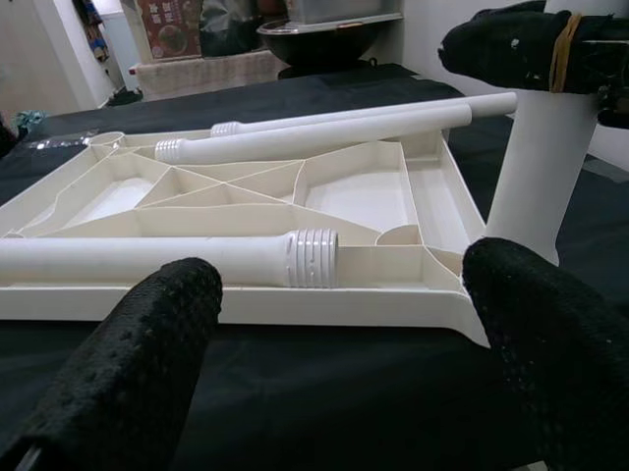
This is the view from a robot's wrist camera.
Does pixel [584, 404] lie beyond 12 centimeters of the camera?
No.

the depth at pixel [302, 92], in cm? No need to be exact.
80 centimeters.

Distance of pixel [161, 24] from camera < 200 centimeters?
Yes.

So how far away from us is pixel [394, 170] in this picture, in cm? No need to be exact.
44 centimeters.

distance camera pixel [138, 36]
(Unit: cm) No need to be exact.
117 centimeters.

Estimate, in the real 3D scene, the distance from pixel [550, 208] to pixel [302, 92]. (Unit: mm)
675 millimeters.

